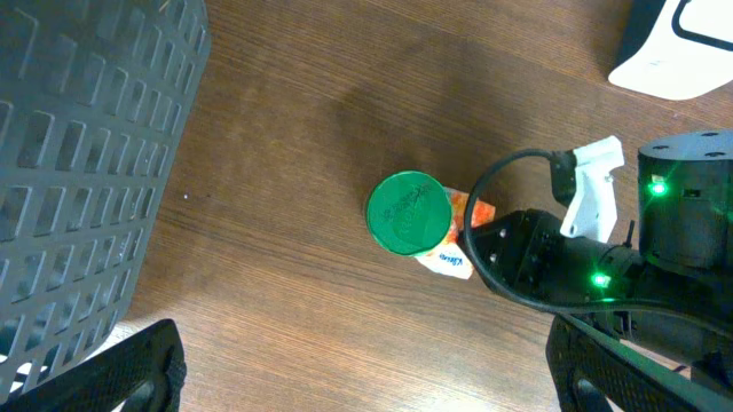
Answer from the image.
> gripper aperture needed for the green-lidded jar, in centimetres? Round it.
From the image, the width of the green-lidded jar is estimated at 6 centimetres.
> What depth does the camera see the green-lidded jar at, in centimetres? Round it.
The distance between the lens and the green-lidded jar is 29 centimetres.
